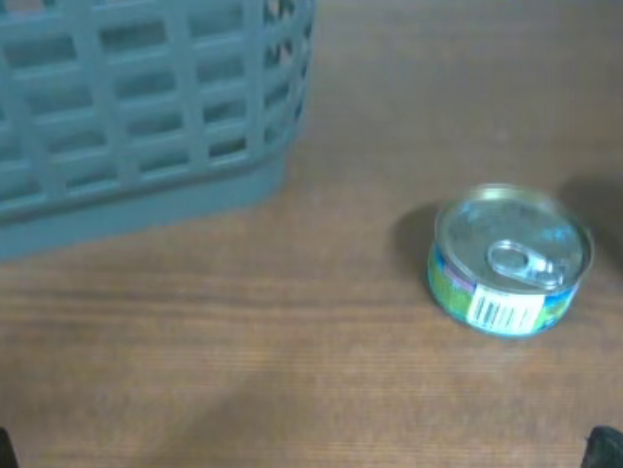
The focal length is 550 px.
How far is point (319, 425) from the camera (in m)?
0.239
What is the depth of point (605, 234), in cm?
31.6
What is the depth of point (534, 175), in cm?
35.3
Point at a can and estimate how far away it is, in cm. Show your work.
Position in the image: (512, 248)
Endpoints: (432, 247), (583, 274)
Size in pixels = sqrt((583 - 432)**2 + (274 - 247)**2) = 153 px
Real size ~ 7.0 cm
Distance from the camera = focal length * real size / size in pixels = 550 * 7.0 / 153 = 25.2 cm
